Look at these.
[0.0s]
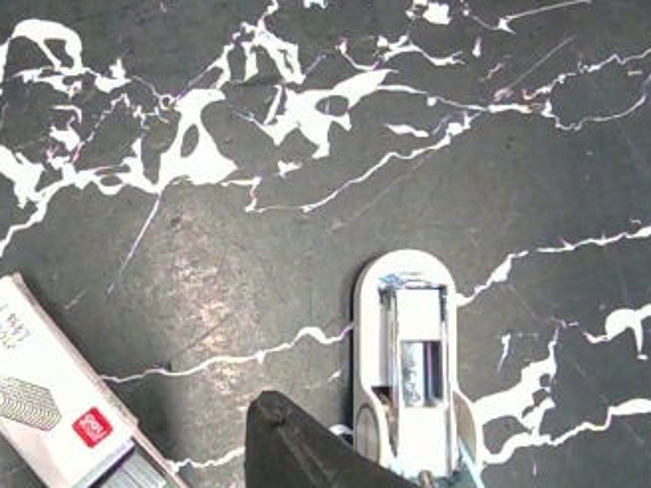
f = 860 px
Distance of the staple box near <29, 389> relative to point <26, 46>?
roughly 100 millimeters
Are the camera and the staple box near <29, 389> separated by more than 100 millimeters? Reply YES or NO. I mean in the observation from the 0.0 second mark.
YES
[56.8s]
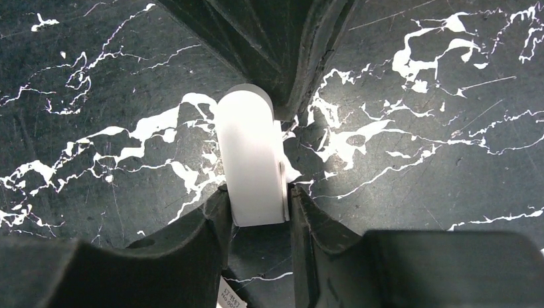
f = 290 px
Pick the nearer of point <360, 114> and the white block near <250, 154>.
the white block near <250, 154>
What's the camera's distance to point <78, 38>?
roughly 158 millimeters
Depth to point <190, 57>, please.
roughly 153 millimeters
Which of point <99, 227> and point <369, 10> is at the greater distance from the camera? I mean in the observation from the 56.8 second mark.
point <99, 227>
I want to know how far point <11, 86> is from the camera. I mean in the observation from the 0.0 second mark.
roughly 238 millimeters
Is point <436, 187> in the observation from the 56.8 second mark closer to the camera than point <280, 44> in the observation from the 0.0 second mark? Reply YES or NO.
YES
